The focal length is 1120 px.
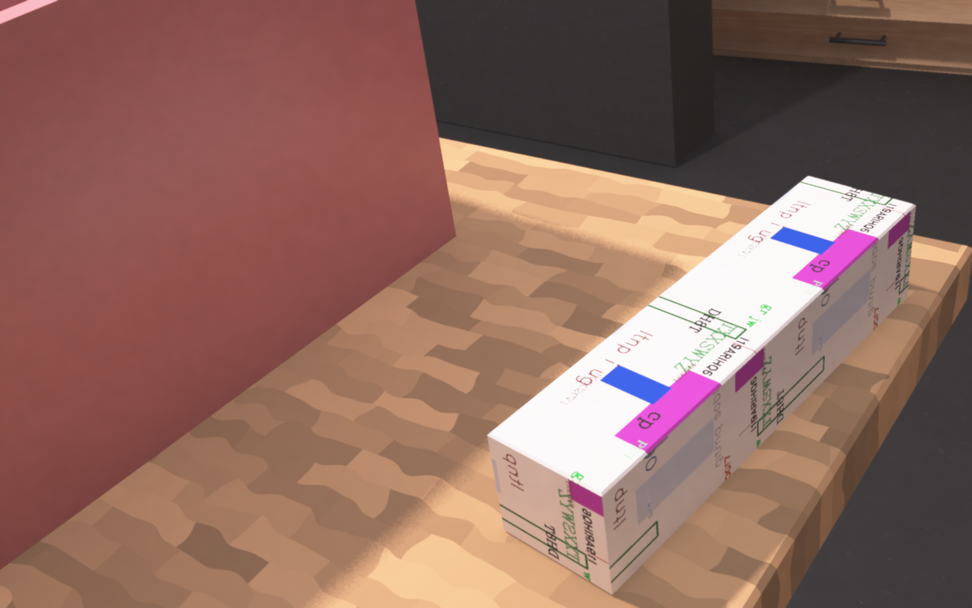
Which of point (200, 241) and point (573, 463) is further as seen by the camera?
point (200, 241)

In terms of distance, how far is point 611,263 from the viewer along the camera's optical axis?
0.49 metres

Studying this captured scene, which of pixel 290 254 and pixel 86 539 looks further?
pixel 290 254

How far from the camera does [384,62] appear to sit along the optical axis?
1.515 feet

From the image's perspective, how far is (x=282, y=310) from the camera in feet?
1.50

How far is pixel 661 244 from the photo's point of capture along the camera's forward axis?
1.641 feet

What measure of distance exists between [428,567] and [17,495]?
14.5 centimetres

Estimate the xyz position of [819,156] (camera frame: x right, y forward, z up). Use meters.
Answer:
(0.575, 1.927, 0.253)

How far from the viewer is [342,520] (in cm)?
38.4

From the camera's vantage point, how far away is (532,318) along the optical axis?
0.47m

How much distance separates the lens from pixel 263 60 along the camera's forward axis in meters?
0.41

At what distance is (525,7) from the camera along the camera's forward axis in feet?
6.44

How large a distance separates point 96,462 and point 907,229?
313mm

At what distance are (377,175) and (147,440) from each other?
14.5 cm

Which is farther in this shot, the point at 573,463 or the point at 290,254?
the point at 290,254

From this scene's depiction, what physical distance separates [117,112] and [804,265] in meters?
0.24

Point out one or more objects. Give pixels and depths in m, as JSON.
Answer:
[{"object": "box", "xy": [699, 379], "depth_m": 0.353}]

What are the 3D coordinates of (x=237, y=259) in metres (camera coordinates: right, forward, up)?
(-0.096, 0.430, 0.017)
